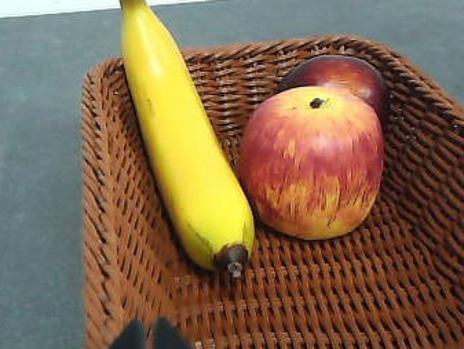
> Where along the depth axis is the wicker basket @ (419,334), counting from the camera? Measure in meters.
0.266
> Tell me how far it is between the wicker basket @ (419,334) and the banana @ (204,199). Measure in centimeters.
10.8
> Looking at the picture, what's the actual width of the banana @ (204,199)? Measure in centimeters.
3.6
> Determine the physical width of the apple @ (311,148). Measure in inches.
2.7
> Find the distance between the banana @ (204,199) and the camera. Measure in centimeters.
28.7
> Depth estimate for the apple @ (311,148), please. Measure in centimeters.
28.9
